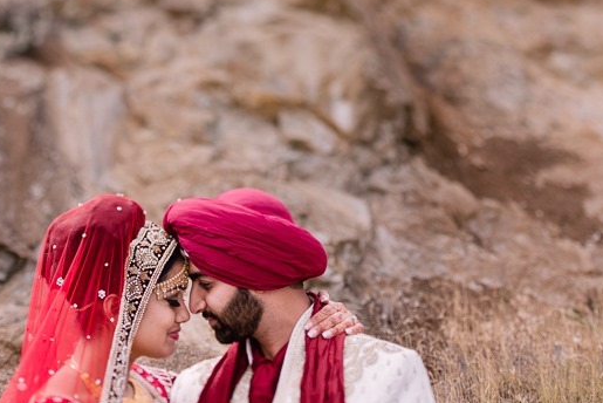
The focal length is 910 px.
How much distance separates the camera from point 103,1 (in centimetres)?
812

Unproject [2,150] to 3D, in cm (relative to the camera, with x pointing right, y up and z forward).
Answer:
(-224, 38, 678)

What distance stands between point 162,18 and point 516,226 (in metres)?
3.58

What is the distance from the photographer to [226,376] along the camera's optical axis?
304 centimetres

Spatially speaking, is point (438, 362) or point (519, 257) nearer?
point (438, 362)

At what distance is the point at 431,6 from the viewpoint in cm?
888

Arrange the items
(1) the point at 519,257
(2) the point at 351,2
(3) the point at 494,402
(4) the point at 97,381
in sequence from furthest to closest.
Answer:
1. (2) the point at 351,2
2. (1) the point at 519,257
3. (3) the point at 494,402
4. (4) the point at 97,381

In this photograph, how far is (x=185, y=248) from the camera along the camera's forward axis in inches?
115

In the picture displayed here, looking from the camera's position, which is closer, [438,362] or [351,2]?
[438,362]

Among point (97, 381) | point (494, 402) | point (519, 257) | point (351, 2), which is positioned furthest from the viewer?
point (351, 2)

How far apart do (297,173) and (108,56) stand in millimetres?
2037

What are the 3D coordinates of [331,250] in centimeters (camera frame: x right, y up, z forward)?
(21, -33, 618)

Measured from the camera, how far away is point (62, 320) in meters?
2.76

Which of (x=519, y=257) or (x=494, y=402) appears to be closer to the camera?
(x=494, y=402)

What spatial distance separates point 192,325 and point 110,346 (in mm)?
2864

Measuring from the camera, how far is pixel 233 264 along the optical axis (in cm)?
289

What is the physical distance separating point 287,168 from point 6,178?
6.96ft

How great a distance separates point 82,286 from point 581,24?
709 cm

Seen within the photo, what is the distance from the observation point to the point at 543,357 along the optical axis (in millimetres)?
5177

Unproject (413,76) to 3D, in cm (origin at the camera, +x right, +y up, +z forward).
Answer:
(103, 115, 840)

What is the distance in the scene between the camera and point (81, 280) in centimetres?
273

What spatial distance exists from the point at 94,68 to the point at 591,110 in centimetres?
440

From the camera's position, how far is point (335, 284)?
6012 millimetres
